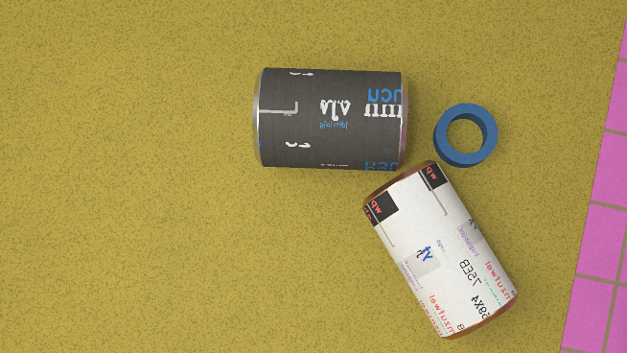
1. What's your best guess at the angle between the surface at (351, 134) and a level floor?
~28°.
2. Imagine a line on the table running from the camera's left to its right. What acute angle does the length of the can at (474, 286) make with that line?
~59°.
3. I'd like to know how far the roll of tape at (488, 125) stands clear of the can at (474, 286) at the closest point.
~1.4 cm.
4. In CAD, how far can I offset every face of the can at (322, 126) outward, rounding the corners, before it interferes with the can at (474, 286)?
~0.6 cm.
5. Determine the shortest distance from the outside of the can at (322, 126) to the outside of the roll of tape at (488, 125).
~2.6 cm.
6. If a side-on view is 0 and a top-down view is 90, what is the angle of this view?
~81°.
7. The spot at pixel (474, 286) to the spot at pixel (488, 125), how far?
~13.5 cm.
